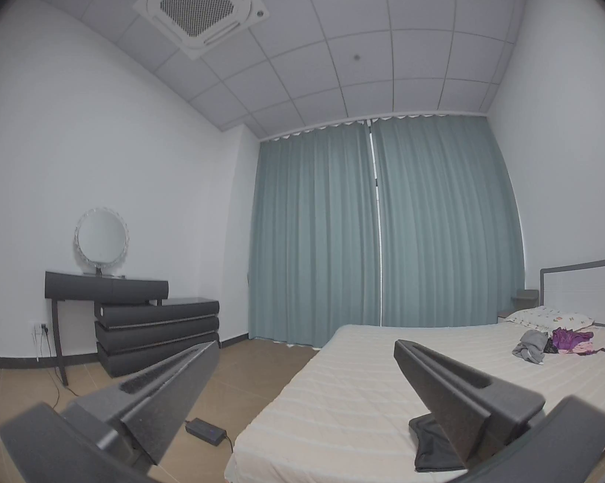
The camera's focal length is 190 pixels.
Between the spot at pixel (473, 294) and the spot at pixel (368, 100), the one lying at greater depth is the spot at pixel (368, 100).
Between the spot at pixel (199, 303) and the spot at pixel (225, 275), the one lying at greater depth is the spot at pixel (225, 275).
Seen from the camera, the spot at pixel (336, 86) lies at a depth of 1.8 m.
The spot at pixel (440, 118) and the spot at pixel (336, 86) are 1.4 m apart.
